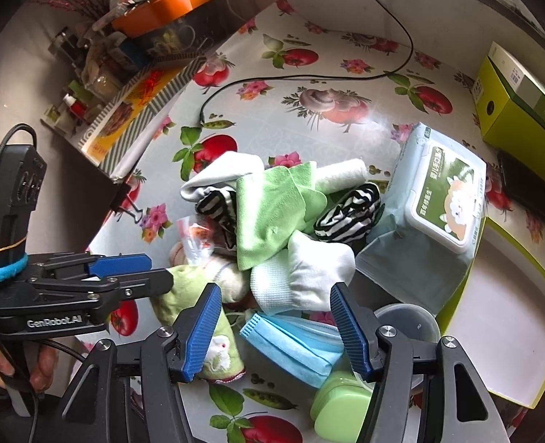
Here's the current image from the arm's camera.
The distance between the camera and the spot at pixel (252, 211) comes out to 177 millimetres.
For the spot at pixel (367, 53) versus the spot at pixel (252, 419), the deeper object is the spot at pixel (367, 53).
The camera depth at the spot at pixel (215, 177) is 189 millimetres.
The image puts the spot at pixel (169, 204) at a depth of 278 millimetres.
